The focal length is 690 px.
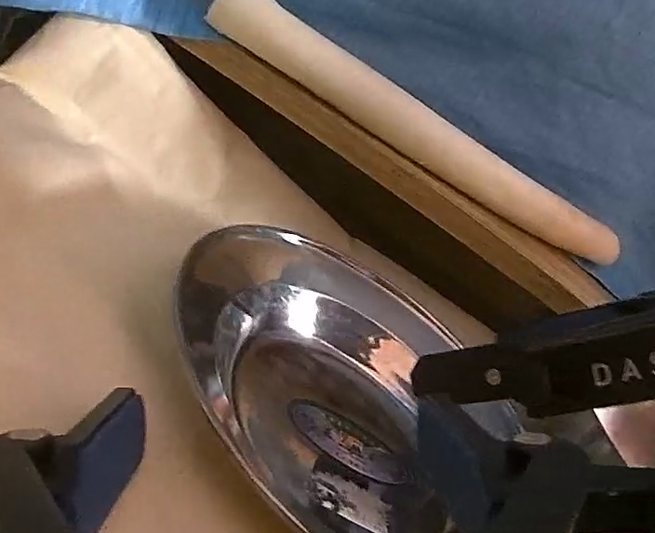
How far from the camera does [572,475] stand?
0.093m

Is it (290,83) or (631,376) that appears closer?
(631,376)

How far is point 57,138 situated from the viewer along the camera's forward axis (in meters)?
0.236

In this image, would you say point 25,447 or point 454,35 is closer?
point 25,447

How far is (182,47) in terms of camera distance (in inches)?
10.82

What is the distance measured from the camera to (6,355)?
15.4 centimetres

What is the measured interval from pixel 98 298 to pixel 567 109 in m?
0.245

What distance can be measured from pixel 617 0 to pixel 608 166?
0.086 meters

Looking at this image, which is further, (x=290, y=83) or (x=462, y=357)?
(x=290, y=83)

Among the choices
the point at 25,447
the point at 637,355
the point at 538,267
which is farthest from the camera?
the point at 538,267

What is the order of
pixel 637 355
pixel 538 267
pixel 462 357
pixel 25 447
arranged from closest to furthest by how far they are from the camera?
pixel 25 447 < pixel 637 355 < pixel 462 357 < pixel 538 267

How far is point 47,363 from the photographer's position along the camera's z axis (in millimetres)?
162

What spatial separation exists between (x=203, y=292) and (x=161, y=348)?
0.067ft

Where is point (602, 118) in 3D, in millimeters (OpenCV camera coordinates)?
(140, -73, 329)

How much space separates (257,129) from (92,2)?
93mm

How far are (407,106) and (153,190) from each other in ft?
0.352

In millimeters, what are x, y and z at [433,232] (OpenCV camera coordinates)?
(48, -15, 315)

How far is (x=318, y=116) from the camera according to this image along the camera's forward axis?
0.915 ft

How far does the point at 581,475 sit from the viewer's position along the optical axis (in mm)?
93

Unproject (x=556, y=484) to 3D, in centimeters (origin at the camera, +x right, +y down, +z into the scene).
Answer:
(3.2, 3.0, 9.0)

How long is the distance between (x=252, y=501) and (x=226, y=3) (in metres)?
0.183

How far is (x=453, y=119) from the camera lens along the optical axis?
323 millimetres

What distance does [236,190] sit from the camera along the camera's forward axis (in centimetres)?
30.0
